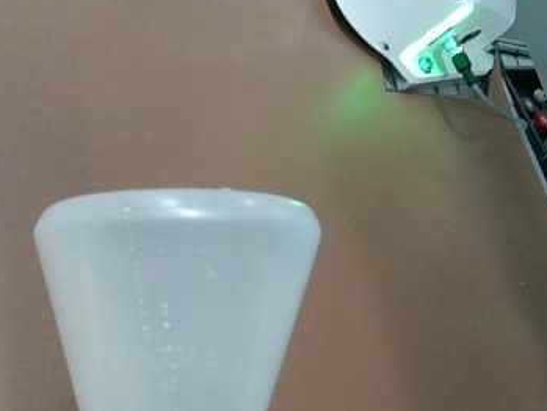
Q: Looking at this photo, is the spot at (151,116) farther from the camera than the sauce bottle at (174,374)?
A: Yes
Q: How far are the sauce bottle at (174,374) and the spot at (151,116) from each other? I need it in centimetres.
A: About 32.5 centimetres
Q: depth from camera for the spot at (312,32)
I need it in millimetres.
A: About 568 millimetres
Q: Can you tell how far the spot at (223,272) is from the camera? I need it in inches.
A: About 4.8 inches
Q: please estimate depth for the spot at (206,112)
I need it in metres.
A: About 0.454 metres
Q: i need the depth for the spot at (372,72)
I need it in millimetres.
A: About 593 millimetres
